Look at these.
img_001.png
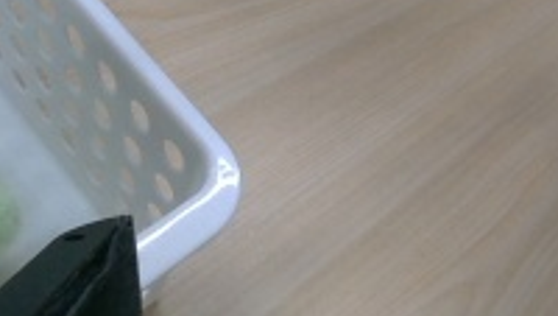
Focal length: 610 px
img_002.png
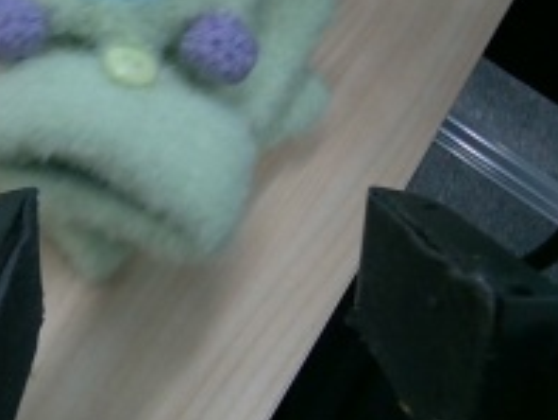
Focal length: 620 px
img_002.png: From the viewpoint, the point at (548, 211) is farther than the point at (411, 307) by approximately 1257 mm.
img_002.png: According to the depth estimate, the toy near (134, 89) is 126 mm from the camera.
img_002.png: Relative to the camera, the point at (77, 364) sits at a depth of 132 mm.
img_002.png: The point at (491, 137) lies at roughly 1395 mm from the camera.
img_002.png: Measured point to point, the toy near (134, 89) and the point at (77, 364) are 62 mm apart.
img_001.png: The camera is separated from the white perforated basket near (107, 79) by 173 mm.
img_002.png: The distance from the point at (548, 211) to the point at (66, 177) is 1344 mm.
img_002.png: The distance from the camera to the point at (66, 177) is 128 mm.
